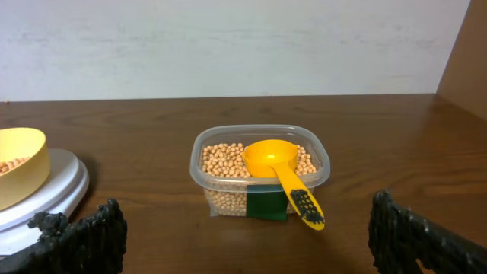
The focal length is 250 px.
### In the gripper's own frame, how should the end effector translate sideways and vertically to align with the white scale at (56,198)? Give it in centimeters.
Shift 21.7 cm to the left and 11.4 cm down.

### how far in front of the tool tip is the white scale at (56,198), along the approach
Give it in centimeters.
Approx. 15.6 cm.

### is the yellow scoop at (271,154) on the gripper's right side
Yep

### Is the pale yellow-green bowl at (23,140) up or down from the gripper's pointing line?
It's down.

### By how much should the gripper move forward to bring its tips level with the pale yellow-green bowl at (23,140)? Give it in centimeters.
Approximately 21.6 cm.

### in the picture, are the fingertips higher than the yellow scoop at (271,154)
Nope.

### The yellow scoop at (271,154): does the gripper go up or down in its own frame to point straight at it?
Go down.

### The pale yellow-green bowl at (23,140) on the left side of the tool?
Yep

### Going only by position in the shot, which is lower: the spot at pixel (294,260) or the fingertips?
The spot at pixel (294,260) is lower in the shot.

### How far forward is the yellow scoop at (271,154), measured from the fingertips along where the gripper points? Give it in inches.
8.1 in forward.

